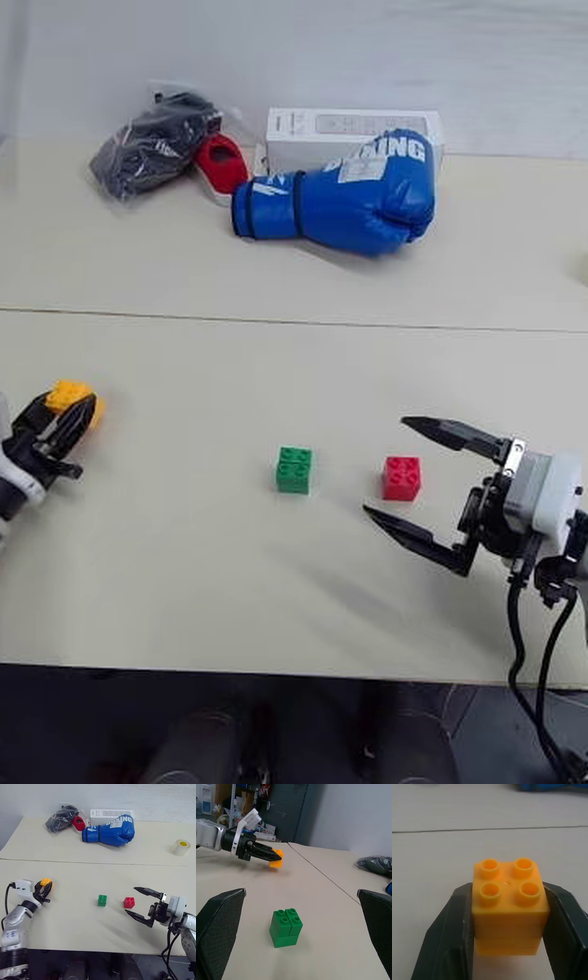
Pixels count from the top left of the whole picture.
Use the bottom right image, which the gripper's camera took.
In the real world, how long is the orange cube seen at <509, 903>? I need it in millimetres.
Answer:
44
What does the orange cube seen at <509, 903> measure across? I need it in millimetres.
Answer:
30
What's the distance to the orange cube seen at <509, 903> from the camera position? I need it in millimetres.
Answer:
77
